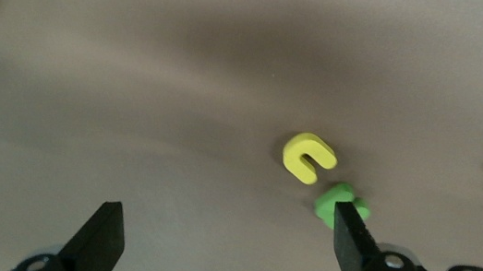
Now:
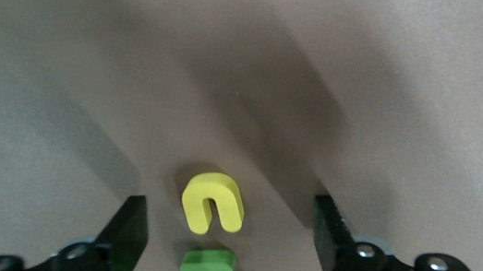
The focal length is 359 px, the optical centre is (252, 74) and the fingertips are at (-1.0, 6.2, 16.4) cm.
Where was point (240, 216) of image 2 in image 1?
[332, 154]
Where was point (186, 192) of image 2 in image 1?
[284, 159]
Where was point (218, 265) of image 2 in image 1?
[341, 195]
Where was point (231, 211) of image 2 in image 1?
[323, 154]
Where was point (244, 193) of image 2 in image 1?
[325, 137]
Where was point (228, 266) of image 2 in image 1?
[348, 192]
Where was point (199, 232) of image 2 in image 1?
[312, 182]
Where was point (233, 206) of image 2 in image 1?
[322, 150]
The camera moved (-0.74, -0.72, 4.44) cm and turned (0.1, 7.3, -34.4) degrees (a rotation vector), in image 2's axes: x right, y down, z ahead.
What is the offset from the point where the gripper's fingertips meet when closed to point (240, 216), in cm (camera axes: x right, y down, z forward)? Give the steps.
Match in image 1: (332, 154)
Lens distortion: small
Without the rotation = (332, 154) rotated by (-0.1, -7.3, 34.4) degrees = (229, 171)
Parallax in y = 171 - 216 = -45 px
Pixels from centre = 171 - 74 = 97 px
Depth = (focal length * move down - pixels from centre * move ahead) / parallax = (359 * (-0.72) - 97 * 4.44) / (-45) = (-258.48 - 430.68) / (-45) = -689.16 / (-45) = 15.3 cm
Right of the camera = (x - centre x) * depth / focal length = (240 - 252) * 15.3 / 359 = -0.5 cm
Down from the camera = (y - centre y) * depth / focal length = (216 - 74) * 15.3 / 359 = 6.1 cm
Offset = (right, down, depth) - fingertips = (-0.5, 6.1, 15.3) - (-1.0, 6.2, 16.4) = (0.5, -0.1, -1.1) cm
Would closing now pinch that exact spot? yes
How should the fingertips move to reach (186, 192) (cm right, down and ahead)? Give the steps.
Match in image 1: (284, 159)
Lens distortion: small
Without the rotation = (284, 159) rotated by (-0.1, -7.3, 34.4) degrees = (187, 150)
Parallax in y = 150 - 192 = -42 px
Pixels from centre = 150 - 74 = 76 px
Depth = (focal length * move down - pixels from centre * move ahead) / parallax = (359 * (-0.72) - 76 * 4.44) / (-42) = (-258.48 - 337.44) / (-42) = -595.92 / (-42) = 14.2 cm
Right of the camera = (x - centre x) * depth / focal length = (186 - 252) * 14.2 / 359 = -2.6 cm
Down from the camera = (y - centre y) * depth / focal length = (192 - 74) * 14.2 / 359 = 4.7 cm
Offset = (right, down, depth) - fingertips = (-2.6, 4.7, 14.2) - (-1.0, 6.2, 16.4) = (-1.6, -1.5, -2.2) cm
Would closing now pinch that exact spot? maybe
